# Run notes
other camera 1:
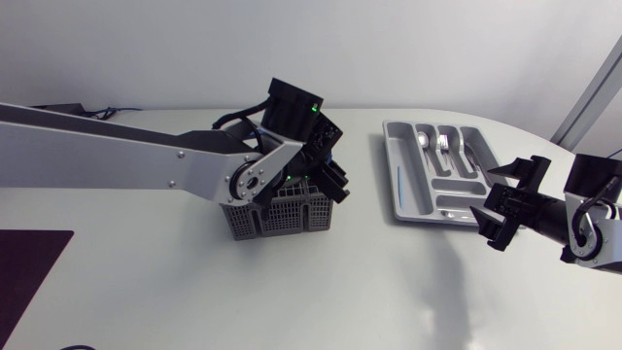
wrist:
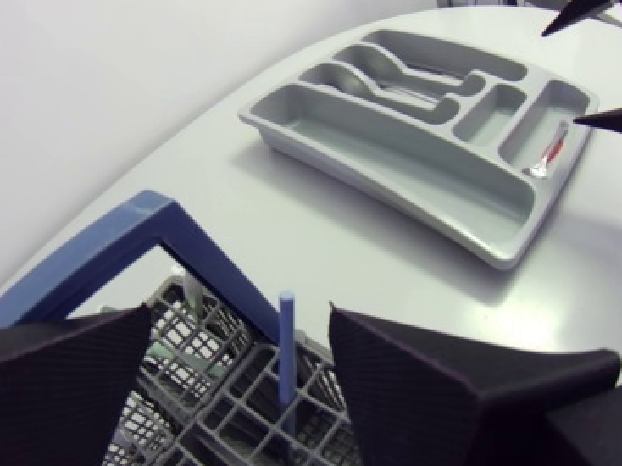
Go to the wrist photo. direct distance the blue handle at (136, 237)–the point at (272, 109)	42 centimetres.
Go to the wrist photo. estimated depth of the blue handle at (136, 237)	9 centimetres.
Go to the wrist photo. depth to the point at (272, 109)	47 centimetres.
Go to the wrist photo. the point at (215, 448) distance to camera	13 centimetres.
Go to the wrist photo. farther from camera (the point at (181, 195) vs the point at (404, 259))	The point at (181, 195).
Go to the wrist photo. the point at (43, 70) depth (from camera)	41 centimetres.
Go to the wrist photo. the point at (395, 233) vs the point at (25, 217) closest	The point at (395, 233).
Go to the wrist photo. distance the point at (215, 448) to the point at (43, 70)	54 centimetres.
